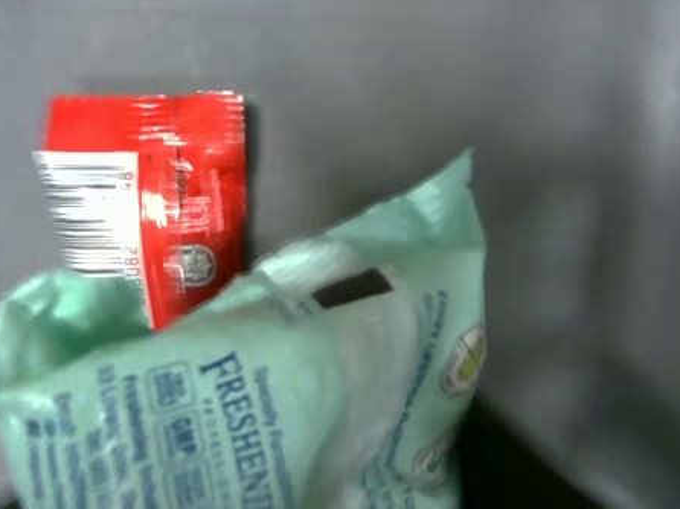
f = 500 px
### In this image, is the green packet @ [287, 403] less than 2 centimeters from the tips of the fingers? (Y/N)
N

